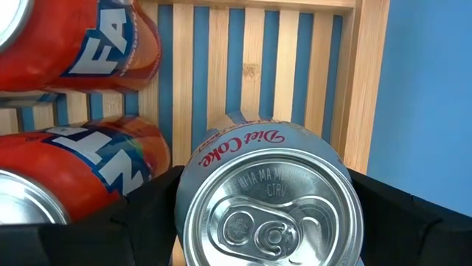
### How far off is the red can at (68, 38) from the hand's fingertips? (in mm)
90 mm

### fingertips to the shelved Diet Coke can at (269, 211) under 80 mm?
yep

